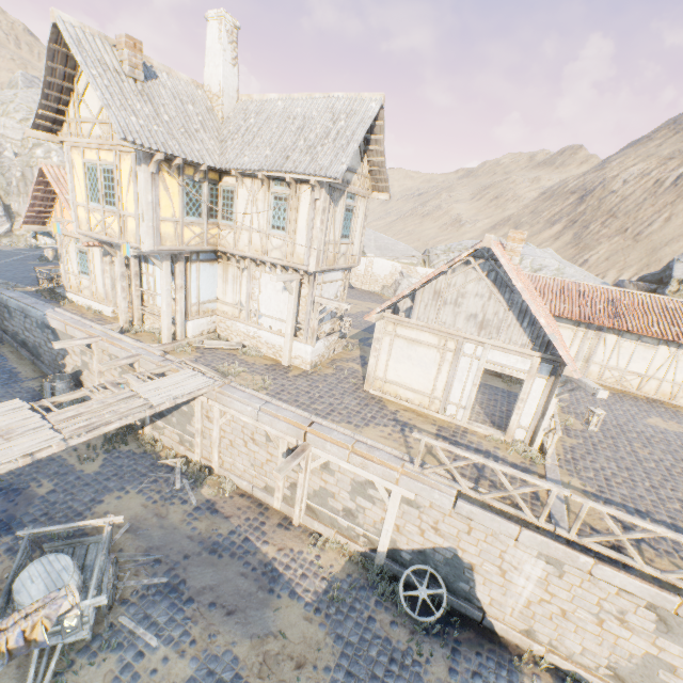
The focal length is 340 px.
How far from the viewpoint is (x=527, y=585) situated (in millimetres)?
8031

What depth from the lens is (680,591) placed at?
22.2 ft

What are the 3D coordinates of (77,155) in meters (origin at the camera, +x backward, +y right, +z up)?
(-11.68, -9.03, 6.37)

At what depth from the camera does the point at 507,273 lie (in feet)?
31.8

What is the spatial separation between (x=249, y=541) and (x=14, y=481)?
7758 mm

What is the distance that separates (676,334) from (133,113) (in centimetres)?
2255

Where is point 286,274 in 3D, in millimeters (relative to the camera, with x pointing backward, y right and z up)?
(-12234, -1969, 2390)

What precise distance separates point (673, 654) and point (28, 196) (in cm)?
5689

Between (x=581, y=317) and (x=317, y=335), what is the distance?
41.5 feet

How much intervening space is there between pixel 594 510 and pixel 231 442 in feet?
34.8

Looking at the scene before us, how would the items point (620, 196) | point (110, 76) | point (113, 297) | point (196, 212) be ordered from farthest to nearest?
1. point (620, 196)
2. point (113, 297)
3. point (196, 212)
4. point (110, 76)

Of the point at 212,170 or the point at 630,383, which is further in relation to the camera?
the point at 630,383

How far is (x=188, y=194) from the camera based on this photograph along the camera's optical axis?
12.1 m

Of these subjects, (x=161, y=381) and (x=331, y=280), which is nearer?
(x=161, y=381)

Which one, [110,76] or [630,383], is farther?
[630,383]

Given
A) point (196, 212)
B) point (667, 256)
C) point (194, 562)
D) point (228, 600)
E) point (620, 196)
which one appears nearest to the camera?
point (228, 600)

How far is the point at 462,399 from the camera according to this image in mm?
11305

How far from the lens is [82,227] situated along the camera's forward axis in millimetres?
12531

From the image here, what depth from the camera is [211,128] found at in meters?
13.0

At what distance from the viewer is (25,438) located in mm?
7672

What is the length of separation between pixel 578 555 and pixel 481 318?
6.12m

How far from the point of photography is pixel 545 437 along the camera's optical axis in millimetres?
11203

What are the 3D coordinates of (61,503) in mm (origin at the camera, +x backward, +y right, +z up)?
(-10281, -8434, -4868)
